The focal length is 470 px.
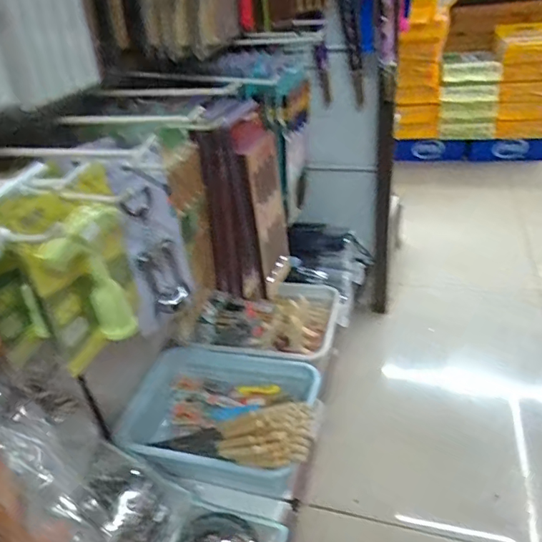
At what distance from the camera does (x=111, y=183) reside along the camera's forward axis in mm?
478

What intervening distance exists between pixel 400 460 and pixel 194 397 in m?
0.829

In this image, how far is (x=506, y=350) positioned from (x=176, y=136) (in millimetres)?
1440

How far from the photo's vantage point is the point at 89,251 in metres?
0.437

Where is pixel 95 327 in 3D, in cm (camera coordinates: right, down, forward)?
(-17.6, 5.6, 47.5)

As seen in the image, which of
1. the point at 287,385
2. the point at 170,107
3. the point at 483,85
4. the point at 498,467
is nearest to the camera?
the point at 170,107

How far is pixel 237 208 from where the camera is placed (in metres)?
0.696

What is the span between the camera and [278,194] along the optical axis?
0.790 meters

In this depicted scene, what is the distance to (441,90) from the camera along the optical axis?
229.0cm

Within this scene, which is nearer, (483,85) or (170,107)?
(170,107)

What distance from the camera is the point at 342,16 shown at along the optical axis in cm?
105.7

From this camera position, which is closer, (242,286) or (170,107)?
(170,107)

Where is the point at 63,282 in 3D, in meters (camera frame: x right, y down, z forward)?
(-0.186, 0.011, 0.426)

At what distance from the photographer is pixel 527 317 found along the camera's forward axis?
1478mm

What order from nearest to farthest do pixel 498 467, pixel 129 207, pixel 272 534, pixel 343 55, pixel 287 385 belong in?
pixel 129 207 < pixel 272 534 < pixel 287 385 < pixel 343 55 < pixel 498 467

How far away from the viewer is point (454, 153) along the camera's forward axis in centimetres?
242.2

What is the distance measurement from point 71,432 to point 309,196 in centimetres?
92.1

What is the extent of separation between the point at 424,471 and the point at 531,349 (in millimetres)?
527

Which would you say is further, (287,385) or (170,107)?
(287,385)

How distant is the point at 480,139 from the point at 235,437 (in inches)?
84.69

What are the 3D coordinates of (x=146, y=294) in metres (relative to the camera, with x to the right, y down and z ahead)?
(-0.145, 0.027, 0.550)

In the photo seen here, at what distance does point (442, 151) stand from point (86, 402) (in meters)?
2.189

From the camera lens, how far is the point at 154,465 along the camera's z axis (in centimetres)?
79.3
